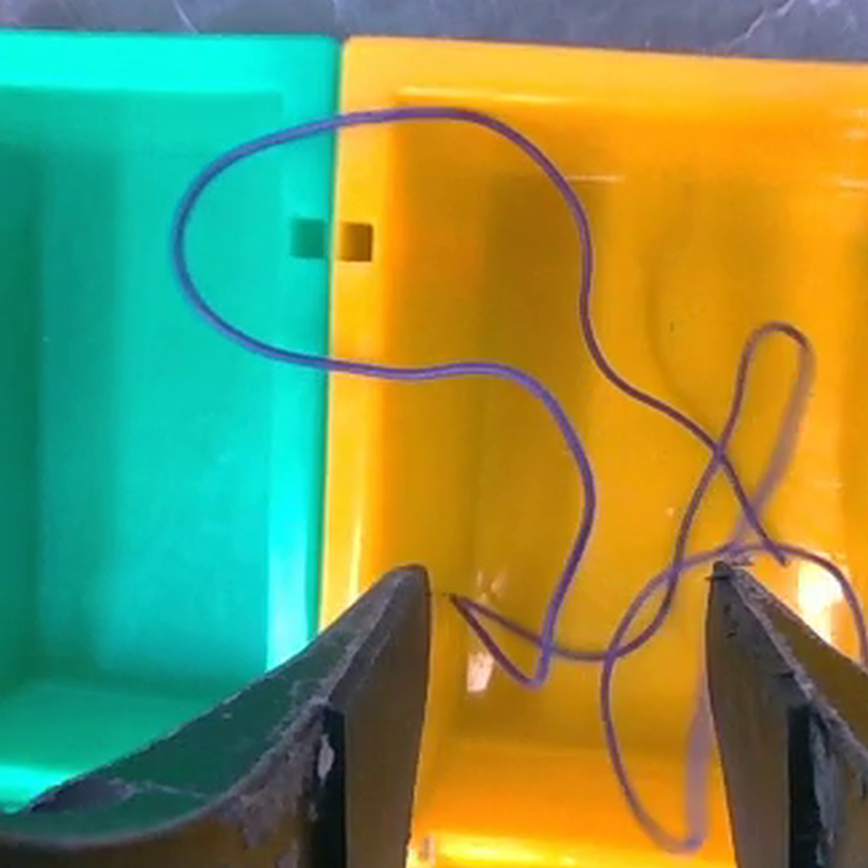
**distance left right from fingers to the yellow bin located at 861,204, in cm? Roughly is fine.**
7cm right

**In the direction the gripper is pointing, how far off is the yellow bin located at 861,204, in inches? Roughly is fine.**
5in

